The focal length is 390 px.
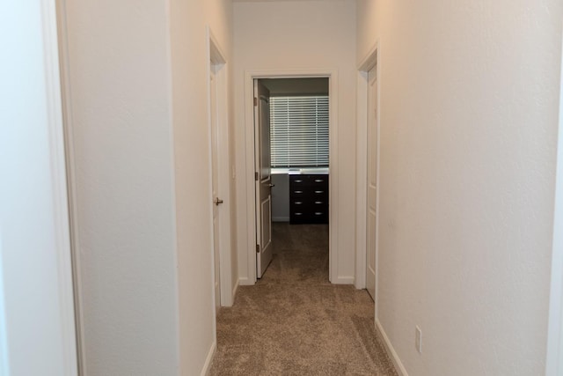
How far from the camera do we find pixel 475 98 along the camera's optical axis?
135 cm

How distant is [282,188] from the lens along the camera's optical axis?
728 centimetres

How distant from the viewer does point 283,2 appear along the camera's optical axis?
12.0ft

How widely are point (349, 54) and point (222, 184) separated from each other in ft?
5.60

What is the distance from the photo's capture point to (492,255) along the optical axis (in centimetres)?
125

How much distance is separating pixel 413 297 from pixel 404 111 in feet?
3.28

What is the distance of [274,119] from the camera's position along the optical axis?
723 centimetres

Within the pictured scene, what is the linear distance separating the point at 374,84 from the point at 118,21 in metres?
2.23

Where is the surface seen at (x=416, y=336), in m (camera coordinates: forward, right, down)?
(1.98, 0.68, 0.75)

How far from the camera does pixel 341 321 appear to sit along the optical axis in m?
3.02

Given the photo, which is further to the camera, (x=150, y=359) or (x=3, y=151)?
(x=150, y=359)

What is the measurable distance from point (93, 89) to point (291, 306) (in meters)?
2.37

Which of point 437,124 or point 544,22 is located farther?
point 437,124

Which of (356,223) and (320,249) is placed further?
(320,249)

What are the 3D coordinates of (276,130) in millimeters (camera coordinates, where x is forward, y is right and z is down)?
(7270, -90, -1061)

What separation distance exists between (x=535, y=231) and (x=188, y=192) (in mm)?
1447

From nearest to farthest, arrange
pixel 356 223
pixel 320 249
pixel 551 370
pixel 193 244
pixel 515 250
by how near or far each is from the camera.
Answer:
1. pixel 551 370
2. pixel 515 250
3. pixel 193 244
4. pixel 356 223
5. pixel 320 249

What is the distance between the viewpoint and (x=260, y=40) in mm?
3680

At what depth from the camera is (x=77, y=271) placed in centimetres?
168

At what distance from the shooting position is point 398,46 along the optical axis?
2271 millimetres

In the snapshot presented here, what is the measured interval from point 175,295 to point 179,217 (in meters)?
0.34

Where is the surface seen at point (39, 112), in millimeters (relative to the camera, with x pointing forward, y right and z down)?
(574, -355, -111)

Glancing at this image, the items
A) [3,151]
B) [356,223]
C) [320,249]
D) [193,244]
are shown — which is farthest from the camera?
[320,249]
